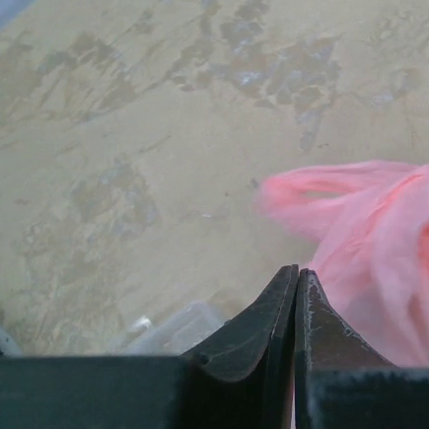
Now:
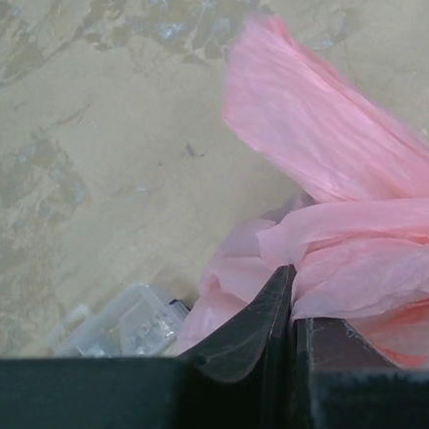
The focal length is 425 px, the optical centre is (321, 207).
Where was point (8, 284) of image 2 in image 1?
[76, 292]
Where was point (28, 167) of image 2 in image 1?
[108, 187]
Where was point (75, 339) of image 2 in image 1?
[131, 350]
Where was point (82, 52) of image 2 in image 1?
[168, 92]
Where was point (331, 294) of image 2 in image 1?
moved
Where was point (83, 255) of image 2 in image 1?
[147, 272]
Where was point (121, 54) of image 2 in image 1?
[203, 95]
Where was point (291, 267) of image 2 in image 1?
on the gripper
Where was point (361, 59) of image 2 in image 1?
[418, 114]
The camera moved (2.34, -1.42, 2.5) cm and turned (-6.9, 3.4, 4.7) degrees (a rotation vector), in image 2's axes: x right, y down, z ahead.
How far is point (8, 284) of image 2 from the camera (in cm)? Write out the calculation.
In image 1: (76, 292)
Lens distortion: too large to triangulate
Depth by eye ≈ 36.0 cm
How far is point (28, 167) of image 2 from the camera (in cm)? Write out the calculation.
In image 1: (108, 187)
Lens distortion: too large to triangulate
Depth by eye ≈ 36.5 cm
